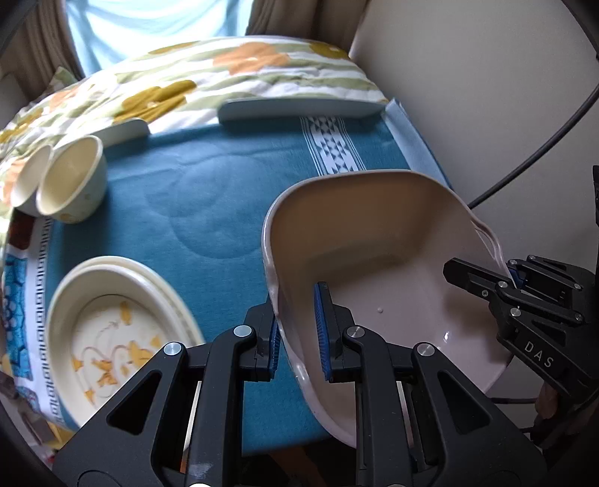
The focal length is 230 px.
### The flowered quilt @ (195,82) — depth (cm)?
Somewhere near 59.8 cm.

### Give me the range from the camera to the large pale pink dish @ (374,244). I need it in cm.
Its depth is about 17.2 cm.

### Is the point at (158,296) farther from the camera than the teal cloth @ (210,210), or is it the other way around?
I'd go with the teal cloth @ (210,210).

### In terms of distance to the camera, which is greater: the point at (261,266) or the point at (338,355)?
The point at (261,266) is deeper.

### What's the distance from my viewpoint to the point at (446,116) (cm)?
58.7 cm.

### Report the depth value at the point at (134,271). I need it in cm.
15.3 cm.

### Pick the farther one: the point at (210,148) or the point at (444,101).
I think the point at (444,101).

